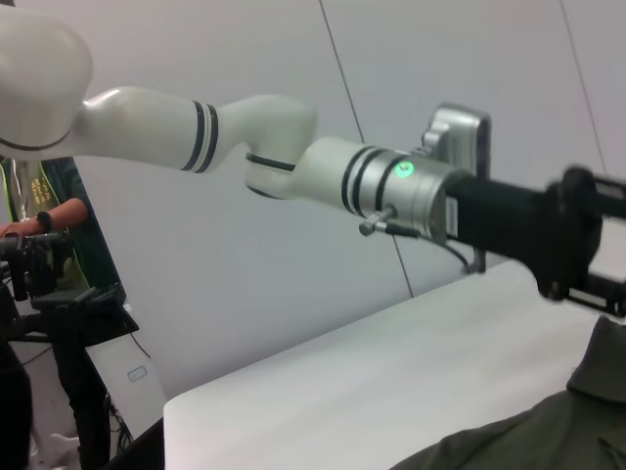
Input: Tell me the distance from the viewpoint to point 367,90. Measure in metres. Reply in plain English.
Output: Measured from the camera, point 367,90 is 0.91 m away.
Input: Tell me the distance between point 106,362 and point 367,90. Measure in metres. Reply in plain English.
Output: A straight line from point 106,362 to point 367,90 would be 1.15 m long.
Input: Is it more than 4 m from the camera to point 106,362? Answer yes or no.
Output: No.
